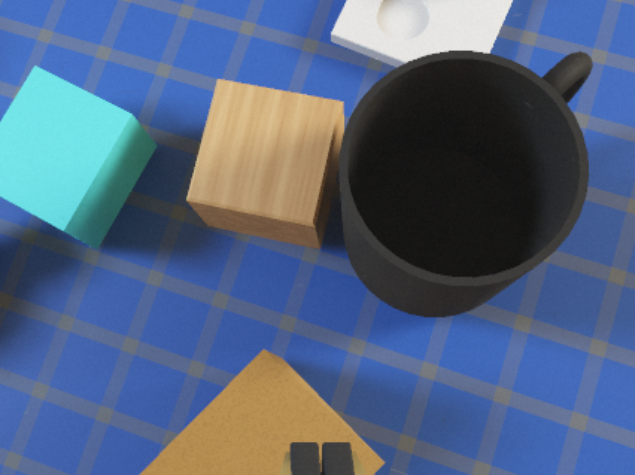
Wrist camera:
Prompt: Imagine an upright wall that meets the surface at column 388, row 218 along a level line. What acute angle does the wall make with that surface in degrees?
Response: 90 deg

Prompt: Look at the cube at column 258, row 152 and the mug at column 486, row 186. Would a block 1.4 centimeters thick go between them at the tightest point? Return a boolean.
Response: false

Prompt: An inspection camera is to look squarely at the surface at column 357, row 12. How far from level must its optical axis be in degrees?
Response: 90 deg

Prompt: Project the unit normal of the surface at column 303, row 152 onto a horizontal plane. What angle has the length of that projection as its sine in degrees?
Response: 0 deg

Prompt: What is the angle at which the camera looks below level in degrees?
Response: 79 deg

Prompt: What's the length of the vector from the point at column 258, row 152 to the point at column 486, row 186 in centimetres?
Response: 11.5 centimeters

